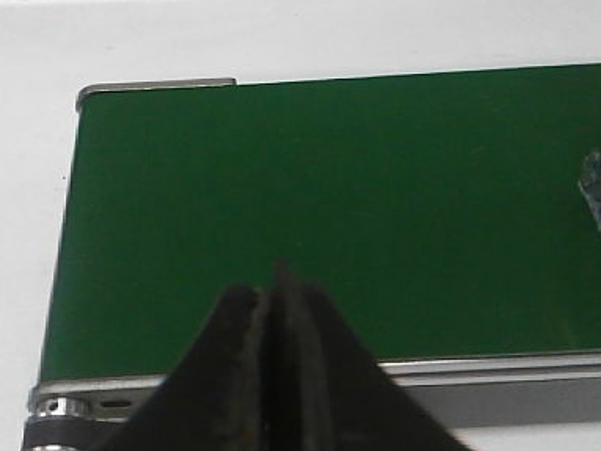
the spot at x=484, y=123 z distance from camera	36.3 centimetres
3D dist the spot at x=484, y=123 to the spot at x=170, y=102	15.0 centimetres
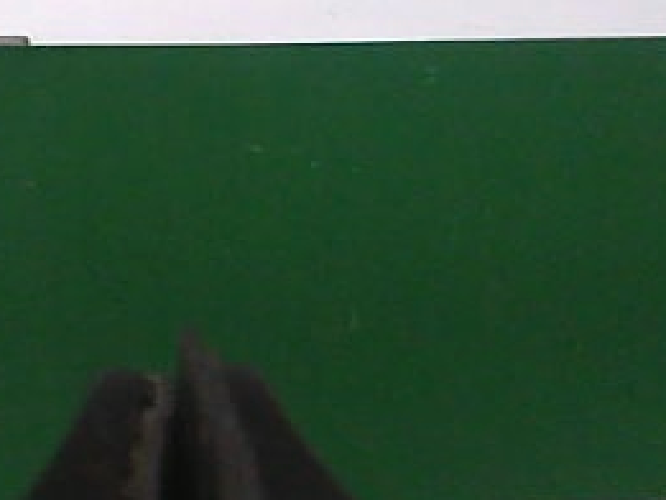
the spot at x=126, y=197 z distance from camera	33.1 centimetres
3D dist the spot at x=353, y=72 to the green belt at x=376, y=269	7.2 centimetres
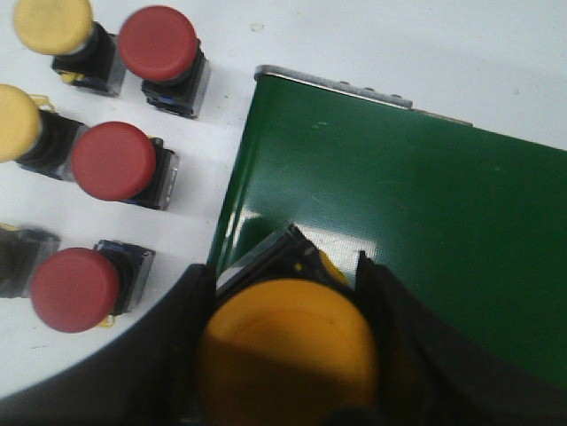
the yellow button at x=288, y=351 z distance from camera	8.1 centimetres
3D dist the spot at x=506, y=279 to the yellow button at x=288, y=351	17.1 centimetres
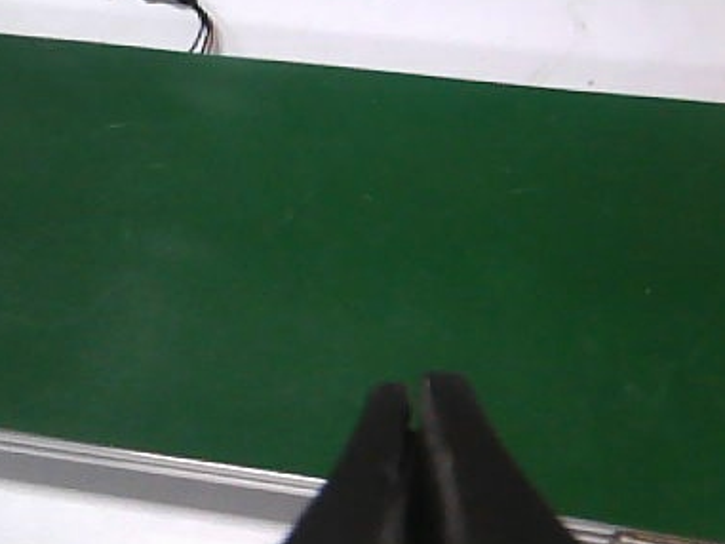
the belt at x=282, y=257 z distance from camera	31.0 centimetres
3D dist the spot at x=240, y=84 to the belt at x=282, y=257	7.4 centimetres
